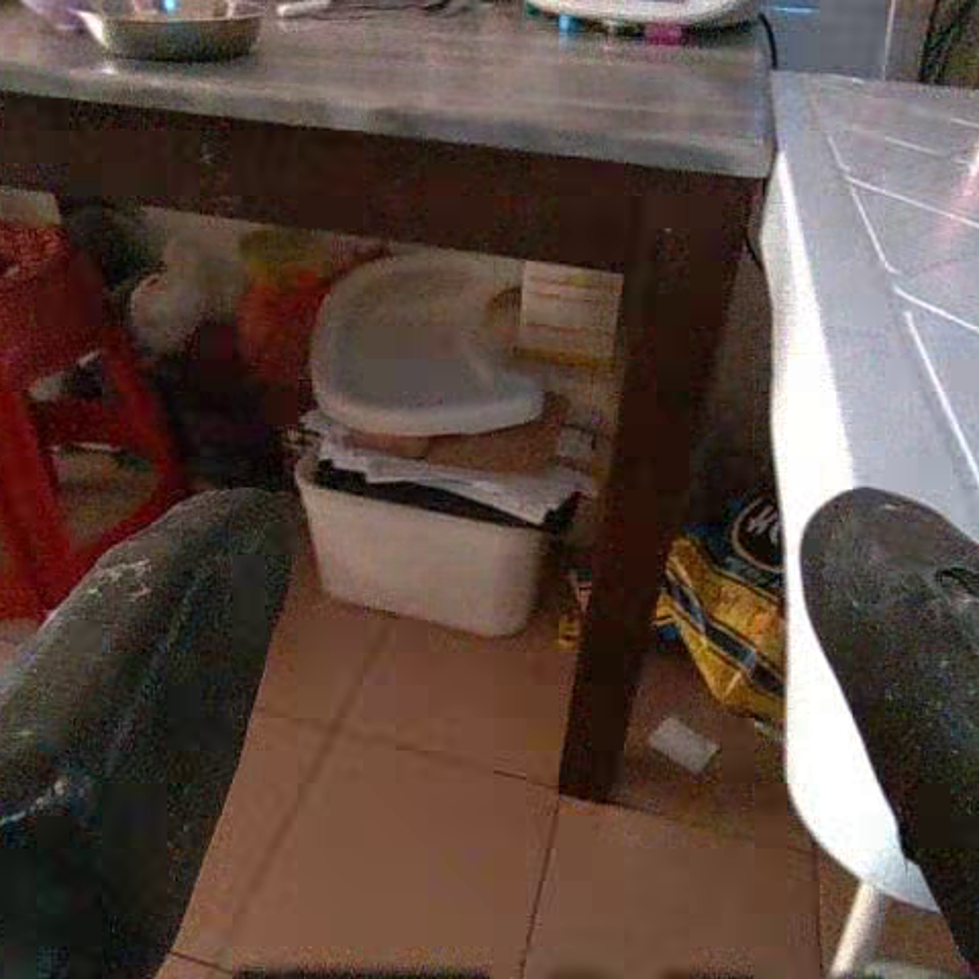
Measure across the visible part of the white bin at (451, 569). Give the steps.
Physical size ≈ 29.0 cm
Opposite edges: (311, 523), (534, 596)
Apparent size = sqrt((534 - 311)^2 + (596 - 523)^2) = 235 px
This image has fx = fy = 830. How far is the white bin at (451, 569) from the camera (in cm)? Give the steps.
Distance = focal length * physical size / apparent size = 830 * 29.0 / 235 = 102.4 cm
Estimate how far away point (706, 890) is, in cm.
82.5
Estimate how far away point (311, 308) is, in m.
1.172
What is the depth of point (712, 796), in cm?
90.4
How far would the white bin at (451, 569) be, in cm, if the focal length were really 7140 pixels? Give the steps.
Distance = focal length * physical size / apparent size = 7140 * 29.0 / 235 = 881.1 cm
